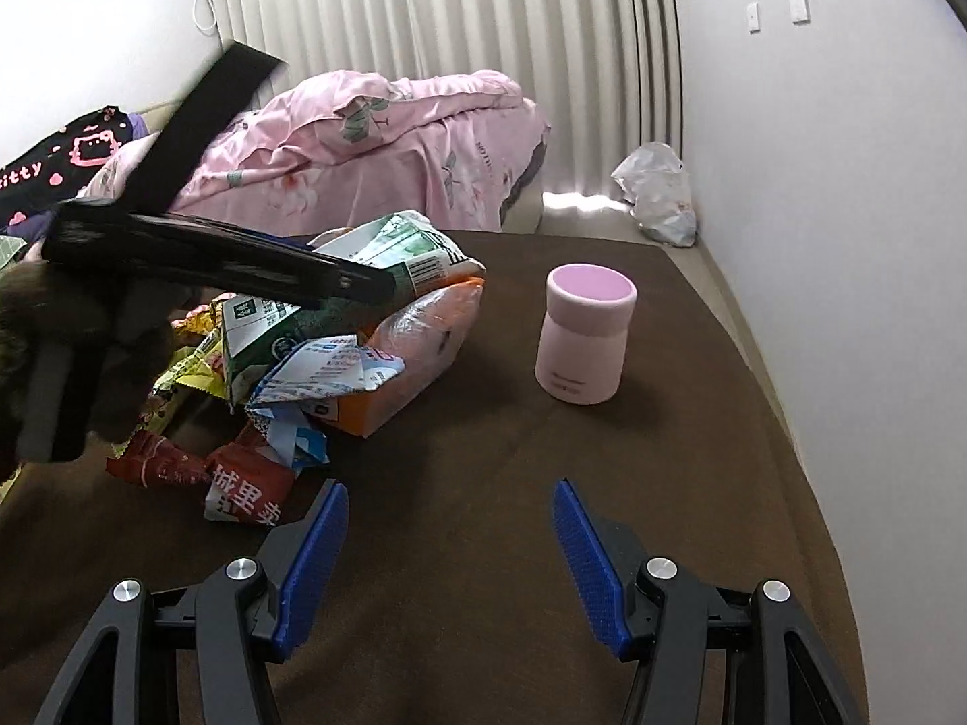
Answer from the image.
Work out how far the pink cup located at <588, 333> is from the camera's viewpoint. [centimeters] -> 20.5 centimeters
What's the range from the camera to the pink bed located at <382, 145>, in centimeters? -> 48.0 centimeters
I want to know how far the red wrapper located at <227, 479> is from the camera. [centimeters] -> 16.2 centimeters
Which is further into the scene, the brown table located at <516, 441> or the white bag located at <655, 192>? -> The white bag
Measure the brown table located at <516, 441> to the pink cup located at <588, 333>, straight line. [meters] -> 0.066 meters
